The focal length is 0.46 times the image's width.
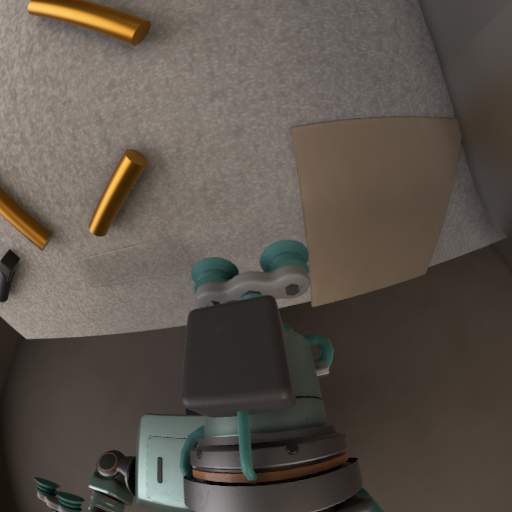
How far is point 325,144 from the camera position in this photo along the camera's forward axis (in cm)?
15.6

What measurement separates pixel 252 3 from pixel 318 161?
12.9 cm

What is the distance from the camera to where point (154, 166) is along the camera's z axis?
158 millimetres

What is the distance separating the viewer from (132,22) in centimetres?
7.3

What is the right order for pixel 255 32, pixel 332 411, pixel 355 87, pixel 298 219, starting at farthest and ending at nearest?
pixel 332 411, pixel 298 219, pixel 355 87, pixel 255 32

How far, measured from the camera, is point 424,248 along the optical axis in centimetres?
24.0

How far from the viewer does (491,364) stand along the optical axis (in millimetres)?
595

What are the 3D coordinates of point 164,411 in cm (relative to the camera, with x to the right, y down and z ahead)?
(-42.8, 72.7, 86.2)

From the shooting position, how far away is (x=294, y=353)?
0.086 meters

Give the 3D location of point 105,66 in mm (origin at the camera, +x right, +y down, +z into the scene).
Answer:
(-104, -131, 99)

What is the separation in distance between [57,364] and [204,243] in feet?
6.102

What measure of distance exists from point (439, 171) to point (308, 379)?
228 mm

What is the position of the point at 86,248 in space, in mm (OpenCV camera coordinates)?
(-177, -8, 199)

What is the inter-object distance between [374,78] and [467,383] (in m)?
1.179

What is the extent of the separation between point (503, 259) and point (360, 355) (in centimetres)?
126.2

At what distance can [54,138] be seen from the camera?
0.123m

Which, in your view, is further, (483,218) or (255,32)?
(483,218)

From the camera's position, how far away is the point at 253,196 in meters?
0.185

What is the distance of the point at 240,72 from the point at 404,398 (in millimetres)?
1084

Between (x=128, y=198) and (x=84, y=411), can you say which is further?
(x=84, y=411)

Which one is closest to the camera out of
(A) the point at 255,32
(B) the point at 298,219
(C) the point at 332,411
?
(A) the point at 255,32

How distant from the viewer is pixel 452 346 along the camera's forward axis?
750mm

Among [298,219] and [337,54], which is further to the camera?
[298,219]
